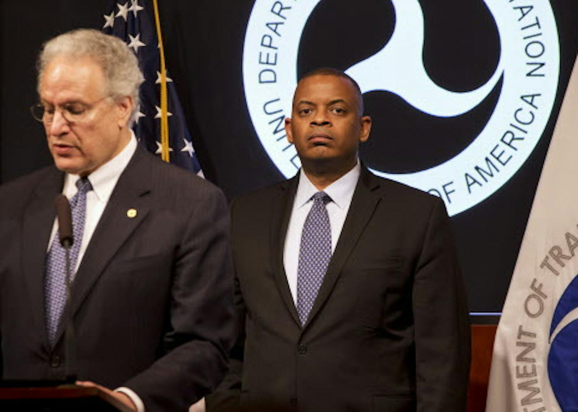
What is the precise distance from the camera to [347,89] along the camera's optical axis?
7.51 m

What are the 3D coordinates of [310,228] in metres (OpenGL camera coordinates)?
(0.07, -0.07, -7.20)

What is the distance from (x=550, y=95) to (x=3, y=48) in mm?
2865

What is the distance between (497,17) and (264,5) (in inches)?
44.2

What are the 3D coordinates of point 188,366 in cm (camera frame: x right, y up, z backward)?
(-23, -36, -490)

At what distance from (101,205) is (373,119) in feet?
15.3

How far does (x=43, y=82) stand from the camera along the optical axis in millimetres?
5124

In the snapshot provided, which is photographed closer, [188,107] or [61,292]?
[61,292]

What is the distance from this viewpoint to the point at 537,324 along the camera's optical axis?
7923mm

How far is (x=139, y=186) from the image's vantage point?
5.23 m

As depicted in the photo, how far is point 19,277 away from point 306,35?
16.6 ft

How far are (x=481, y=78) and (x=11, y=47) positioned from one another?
2.44 metres

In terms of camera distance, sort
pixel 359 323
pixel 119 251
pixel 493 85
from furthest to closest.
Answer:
pixel 493 85 > pixel 359 323 > pixel 119 251

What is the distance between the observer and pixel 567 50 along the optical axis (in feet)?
30.7

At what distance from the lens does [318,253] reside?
7090 mm

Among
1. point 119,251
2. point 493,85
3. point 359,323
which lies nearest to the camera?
point 119,251

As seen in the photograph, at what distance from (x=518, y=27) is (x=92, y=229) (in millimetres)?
4602

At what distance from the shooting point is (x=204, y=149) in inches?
402

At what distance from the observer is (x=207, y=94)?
10248 mm

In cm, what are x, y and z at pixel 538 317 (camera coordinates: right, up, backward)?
(91, -41, -793)

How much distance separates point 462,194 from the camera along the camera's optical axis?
9451 millimetres

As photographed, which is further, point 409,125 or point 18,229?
point 409,125

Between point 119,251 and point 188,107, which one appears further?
point 188,107
